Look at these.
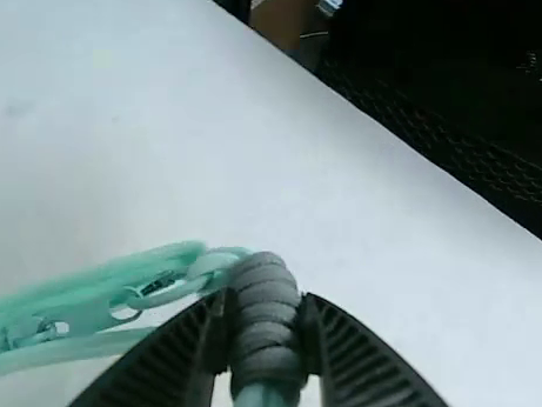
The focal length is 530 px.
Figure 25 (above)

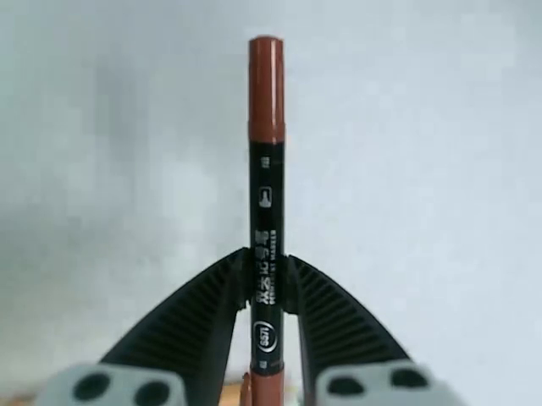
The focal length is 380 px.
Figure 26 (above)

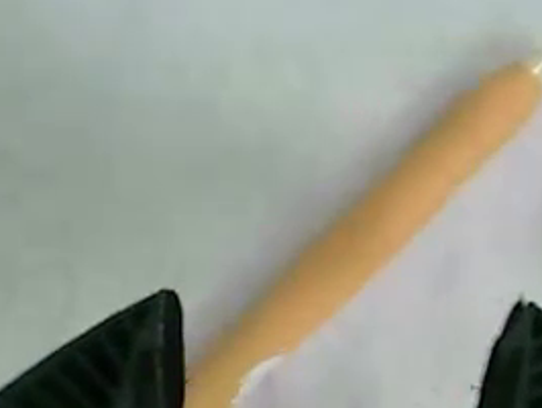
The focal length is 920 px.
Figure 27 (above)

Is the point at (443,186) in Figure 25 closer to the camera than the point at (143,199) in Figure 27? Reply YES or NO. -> NO.
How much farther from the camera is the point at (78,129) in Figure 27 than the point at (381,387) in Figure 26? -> 0.102 m.
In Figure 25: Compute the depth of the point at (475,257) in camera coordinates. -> ~0.430 m.
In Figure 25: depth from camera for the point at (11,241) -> ~0.351 m.
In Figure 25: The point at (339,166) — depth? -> ~0.441 m.
